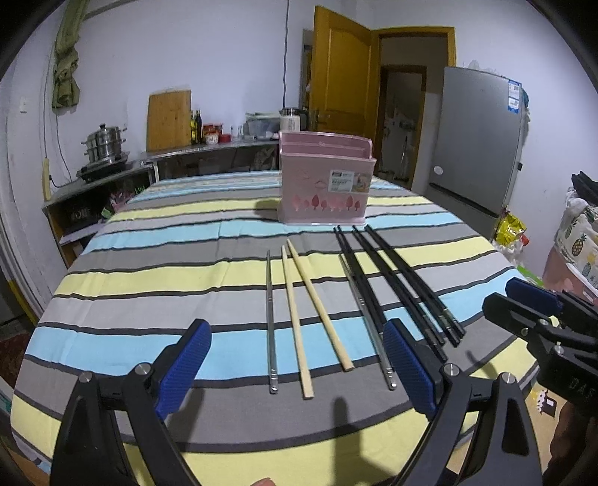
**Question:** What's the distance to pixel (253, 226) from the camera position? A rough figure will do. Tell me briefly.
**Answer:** 0.3m or so.

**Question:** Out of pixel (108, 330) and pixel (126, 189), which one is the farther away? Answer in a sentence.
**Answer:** The farther one is pixel (126, 189).

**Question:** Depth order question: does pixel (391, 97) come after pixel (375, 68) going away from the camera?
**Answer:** Yep.

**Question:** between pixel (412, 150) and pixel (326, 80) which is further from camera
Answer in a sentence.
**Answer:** The farther one is pixel (412, 150).

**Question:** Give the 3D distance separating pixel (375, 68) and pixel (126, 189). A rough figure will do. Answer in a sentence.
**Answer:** It comes to 2.3m.

